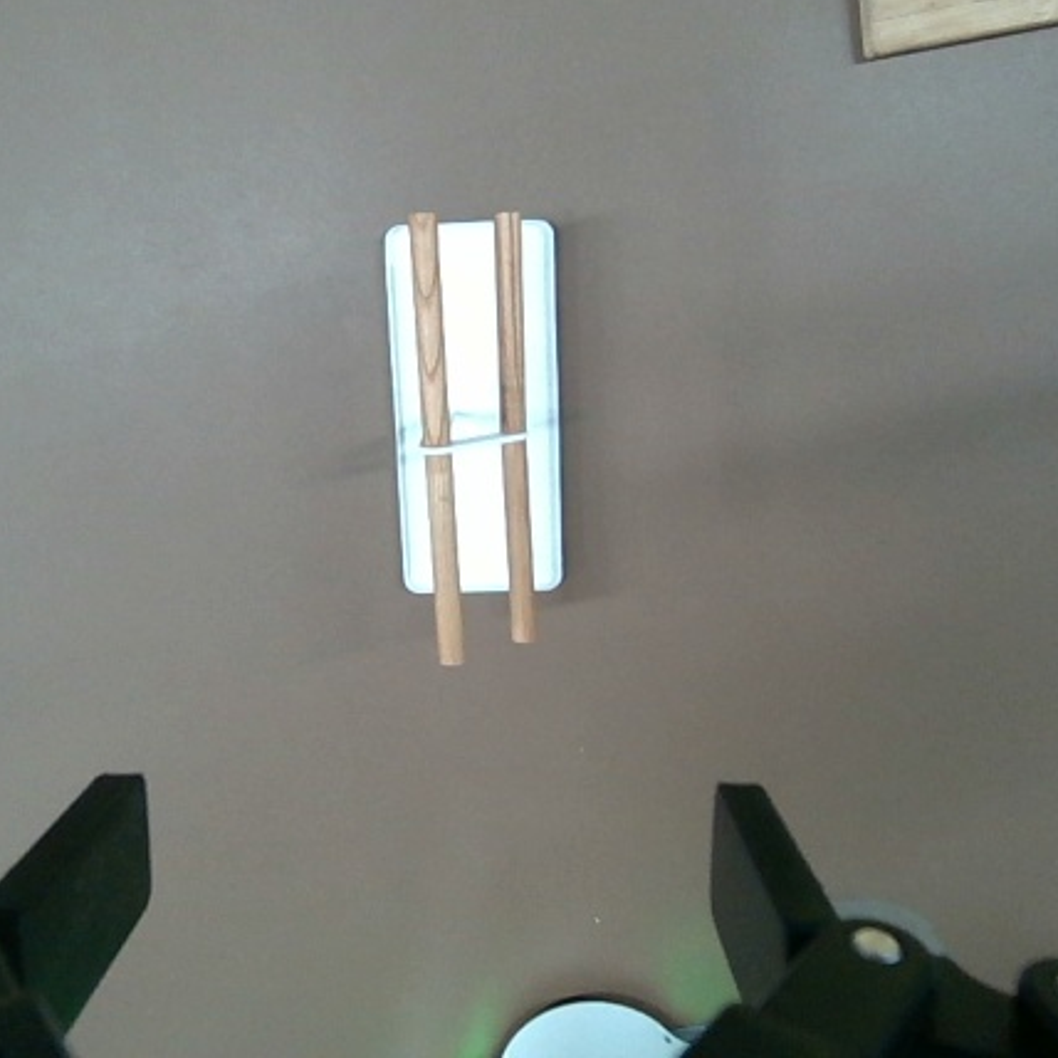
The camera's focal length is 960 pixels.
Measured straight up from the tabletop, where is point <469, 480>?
5.7 cm

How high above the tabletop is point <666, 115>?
0.0 cm

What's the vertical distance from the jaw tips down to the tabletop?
47.4 cm

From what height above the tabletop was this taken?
62.2 cm

